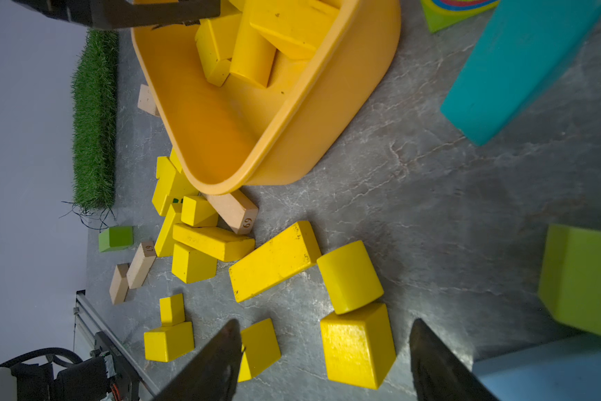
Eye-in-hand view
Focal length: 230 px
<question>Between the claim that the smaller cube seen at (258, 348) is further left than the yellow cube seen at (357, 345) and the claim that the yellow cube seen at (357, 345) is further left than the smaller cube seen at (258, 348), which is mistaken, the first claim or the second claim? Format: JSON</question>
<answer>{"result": "the second claim"}</answer>
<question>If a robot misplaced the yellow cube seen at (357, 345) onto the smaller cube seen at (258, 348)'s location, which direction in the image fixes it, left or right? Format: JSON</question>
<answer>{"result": "right"}</answer>
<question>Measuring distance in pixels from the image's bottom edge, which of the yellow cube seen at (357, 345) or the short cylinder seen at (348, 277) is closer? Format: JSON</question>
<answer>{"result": "the yellow cube"}</answer>
